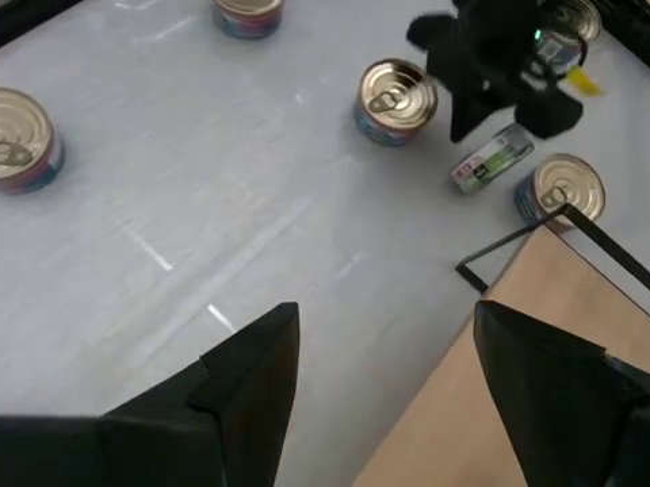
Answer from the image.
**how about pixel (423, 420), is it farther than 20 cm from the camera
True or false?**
true

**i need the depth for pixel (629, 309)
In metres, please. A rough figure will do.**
0.31 m

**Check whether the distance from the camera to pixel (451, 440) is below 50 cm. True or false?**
true

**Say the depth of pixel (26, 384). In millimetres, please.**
376 mm

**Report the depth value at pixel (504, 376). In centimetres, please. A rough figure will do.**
9 cm

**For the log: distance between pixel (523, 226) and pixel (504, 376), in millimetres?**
446 mm

